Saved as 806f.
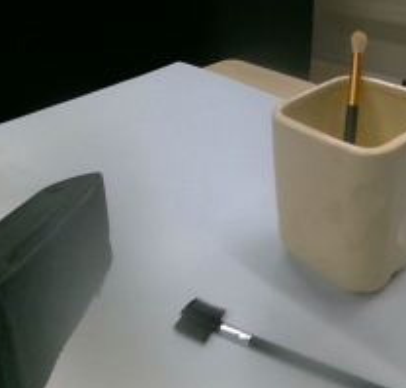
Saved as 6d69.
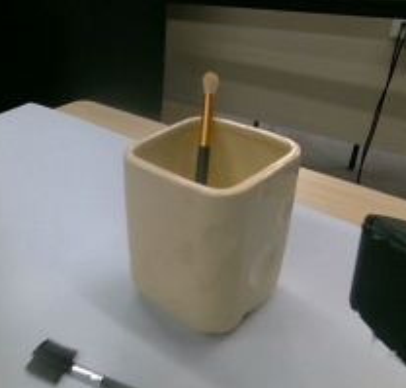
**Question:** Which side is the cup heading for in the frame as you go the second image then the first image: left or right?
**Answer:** right

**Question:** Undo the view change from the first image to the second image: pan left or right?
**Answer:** left

